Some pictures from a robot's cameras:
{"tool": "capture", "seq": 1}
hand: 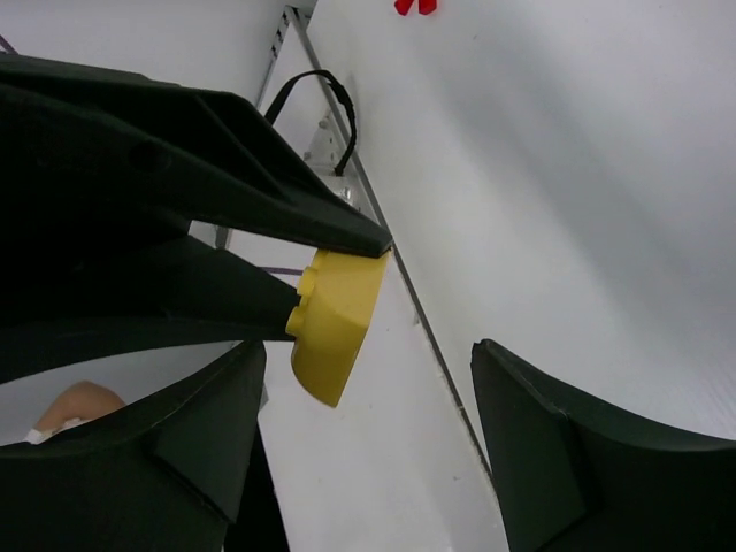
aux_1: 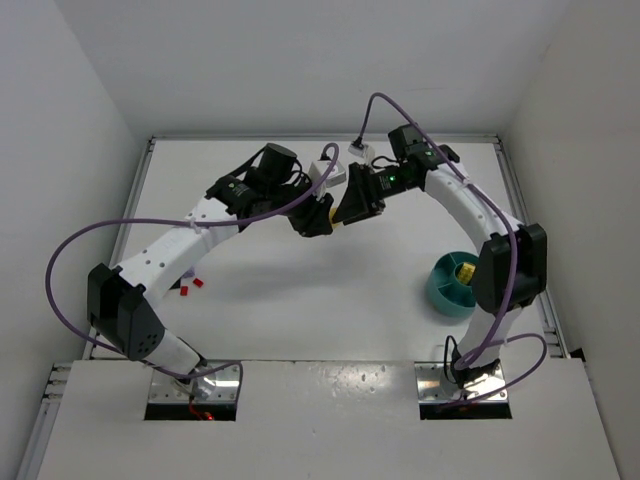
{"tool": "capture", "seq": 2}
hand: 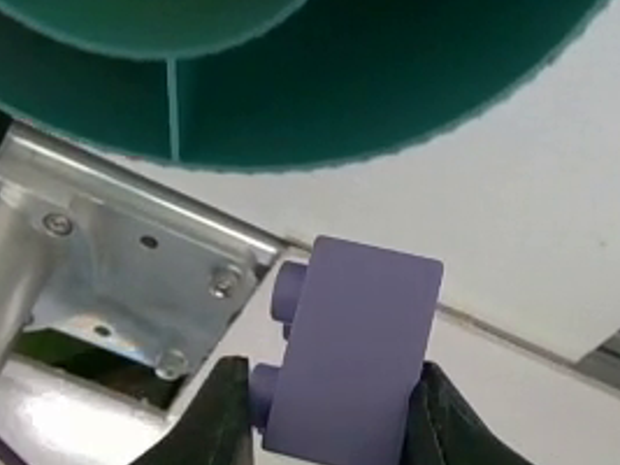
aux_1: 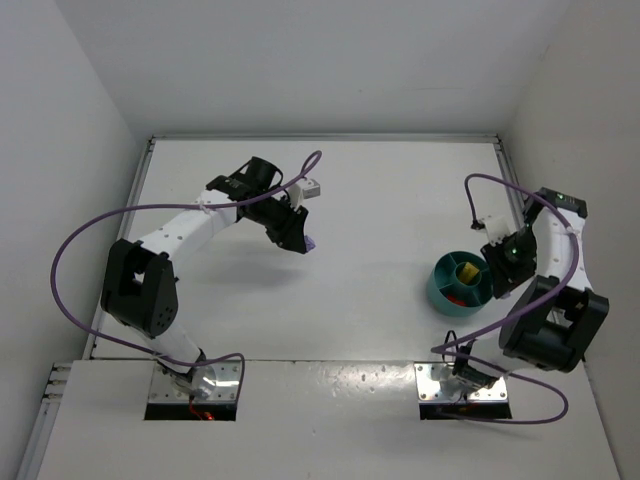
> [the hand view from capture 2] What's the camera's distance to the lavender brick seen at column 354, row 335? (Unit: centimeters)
13.5 cm.
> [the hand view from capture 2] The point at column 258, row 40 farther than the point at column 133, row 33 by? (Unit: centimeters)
7.0 cm.
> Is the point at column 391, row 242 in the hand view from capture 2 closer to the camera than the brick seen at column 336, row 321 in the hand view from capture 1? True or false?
False.
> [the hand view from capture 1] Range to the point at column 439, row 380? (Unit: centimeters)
47.0 cm.
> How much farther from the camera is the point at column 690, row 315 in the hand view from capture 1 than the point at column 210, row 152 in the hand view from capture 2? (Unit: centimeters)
9.9 cm.
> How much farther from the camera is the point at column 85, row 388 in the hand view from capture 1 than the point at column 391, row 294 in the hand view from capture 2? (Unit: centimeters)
93.1 cm.
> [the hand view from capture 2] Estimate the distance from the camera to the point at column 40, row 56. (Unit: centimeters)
18.3 cm.
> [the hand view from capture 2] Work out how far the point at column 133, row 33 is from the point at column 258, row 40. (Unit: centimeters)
7.2 cm.
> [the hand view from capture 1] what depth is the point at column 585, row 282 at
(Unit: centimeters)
33.4 cm.
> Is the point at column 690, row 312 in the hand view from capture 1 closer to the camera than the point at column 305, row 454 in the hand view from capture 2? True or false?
False.
